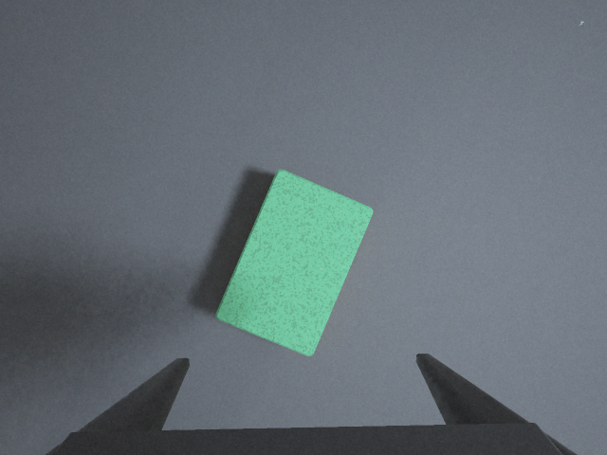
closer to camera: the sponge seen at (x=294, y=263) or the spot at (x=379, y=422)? That's the sponge seen at (x=294, y=263).
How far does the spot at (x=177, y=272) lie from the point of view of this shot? Somewhere near 262 mm.
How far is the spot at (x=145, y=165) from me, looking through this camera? It's about 260 mm away.
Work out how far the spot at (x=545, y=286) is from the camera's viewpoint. The camera is 275 mm from the spot at (x=545, y=286).
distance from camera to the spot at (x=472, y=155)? Maybe 271 mm.
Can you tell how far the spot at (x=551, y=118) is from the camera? It's roughly 274 mm from the lens.
